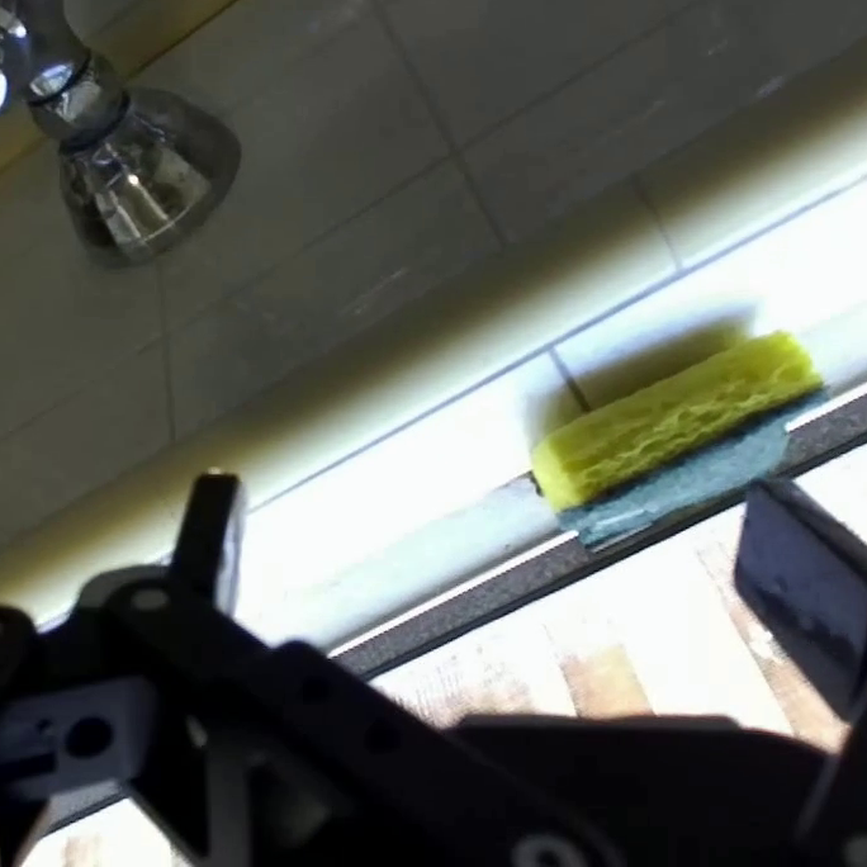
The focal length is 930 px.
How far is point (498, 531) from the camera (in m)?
0.36
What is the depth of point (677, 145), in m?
0.23
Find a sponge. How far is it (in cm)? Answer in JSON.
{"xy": [756, 377], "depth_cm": 23.3}
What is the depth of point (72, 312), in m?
0.35
